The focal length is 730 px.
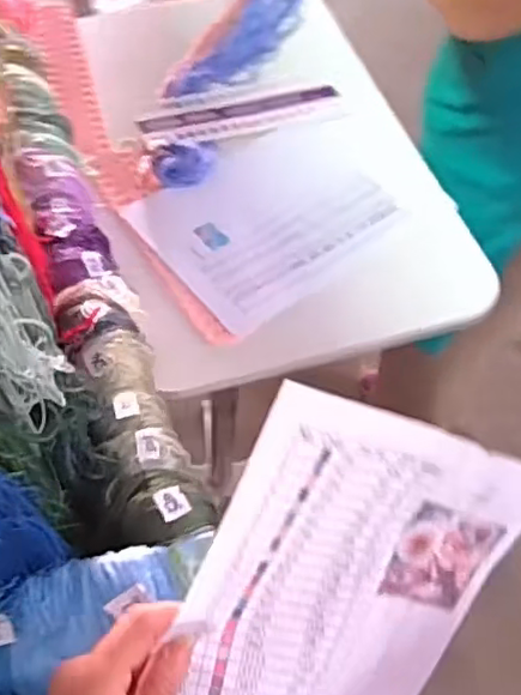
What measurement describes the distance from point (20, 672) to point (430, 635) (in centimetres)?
26.2

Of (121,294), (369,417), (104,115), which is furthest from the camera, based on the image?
(104,115)

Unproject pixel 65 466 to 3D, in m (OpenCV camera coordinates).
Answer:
(-0.133, 0.081, 0.485)

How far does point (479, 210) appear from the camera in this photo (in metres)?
1.08

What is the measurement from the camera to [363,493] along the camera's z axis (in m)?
0.40

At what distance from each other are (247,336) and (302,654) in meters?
0.38

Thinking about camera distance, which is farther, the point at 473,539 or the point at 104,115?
the point at 104,115

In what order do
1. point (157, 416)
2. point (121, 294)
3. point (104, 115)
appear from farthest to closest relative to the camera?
1. point (104, 115)
2. point (121, 294)
3. point (157, 416)

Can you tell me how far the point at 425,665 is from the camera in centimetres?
47.0

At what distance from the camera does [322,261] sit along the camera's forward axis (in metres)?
0.79

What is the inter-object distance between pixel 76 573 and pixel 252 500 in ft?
0.56

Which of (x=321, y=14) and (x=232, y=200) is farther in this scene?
(x=321, y=14)

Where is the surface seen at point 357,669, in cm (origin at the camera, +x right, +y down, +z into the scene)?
(6.1, 19.9, 44.1)

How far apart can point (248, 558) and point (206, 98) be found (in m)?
0.68

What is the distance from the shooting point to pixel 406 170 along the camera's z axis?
2.853ft

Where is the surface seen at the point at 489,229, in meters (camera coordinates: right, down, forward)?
(0.305, -0.151, 1.090)

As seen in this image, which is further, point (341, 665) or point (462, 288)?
point (462, 288)

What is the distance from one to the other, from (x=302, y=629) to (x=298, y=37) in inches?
31.97

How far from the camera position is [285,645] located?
39.7 cm

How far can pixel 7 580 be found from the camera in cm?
43.7

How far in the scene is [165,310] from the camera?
2.384ft

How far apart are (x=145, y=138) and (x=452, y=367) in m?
1.18

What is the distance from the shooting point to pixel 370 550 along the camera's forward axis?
41.9 centimetres
